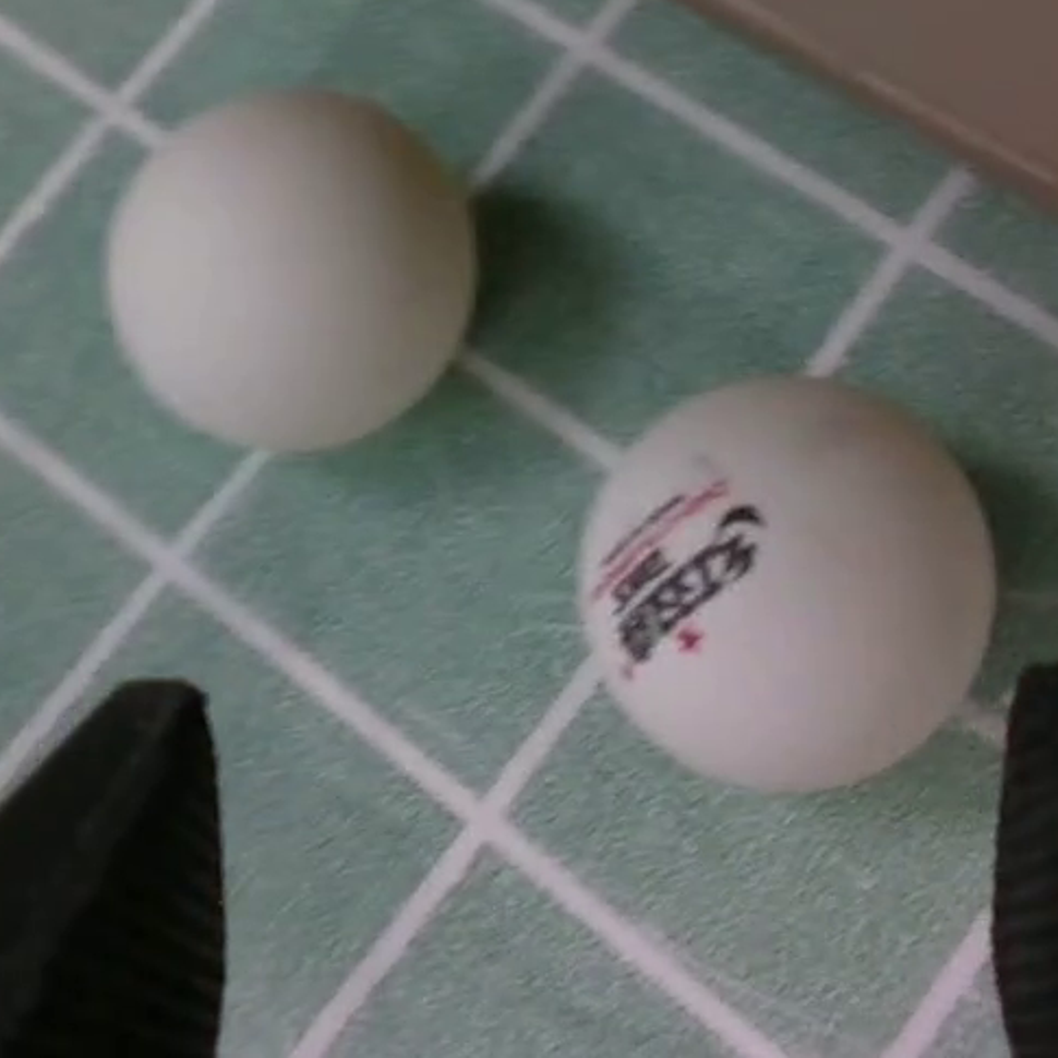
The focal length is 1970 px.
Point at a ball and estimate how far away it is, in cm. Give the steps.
Pixel: (788, 563)
Edge pixels: (581, 584), (995, 584)
Apparent span = 995 - 581 = 414 px
Actual span ≈ 3.9 cm
Distance = focal length · actual span / apparent span = 1970 · 3.9 / 414 = 18.6 cm
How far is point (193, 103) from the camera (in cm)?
25.1
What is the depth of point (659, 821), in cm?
20.7
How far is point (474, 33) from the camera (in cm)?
24.6
